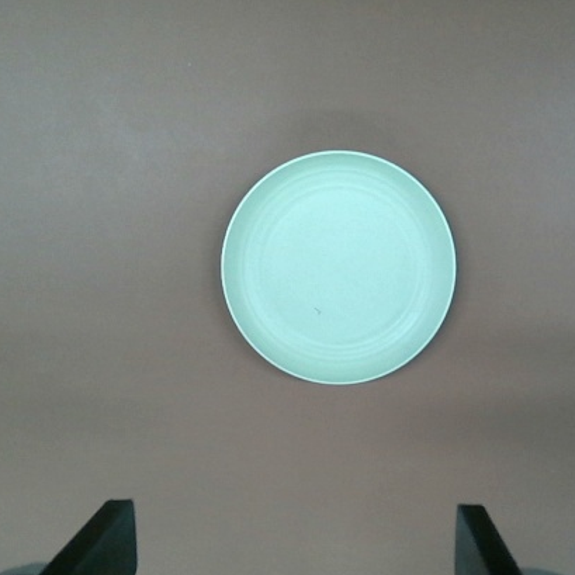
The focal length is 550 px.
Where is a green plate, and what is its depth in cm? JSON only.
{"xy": [338, 257], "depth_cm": 54.3}
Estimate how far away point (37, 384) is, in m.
0.578
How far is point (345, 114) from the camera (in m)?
0.520
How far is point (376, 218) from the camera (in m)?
0.534
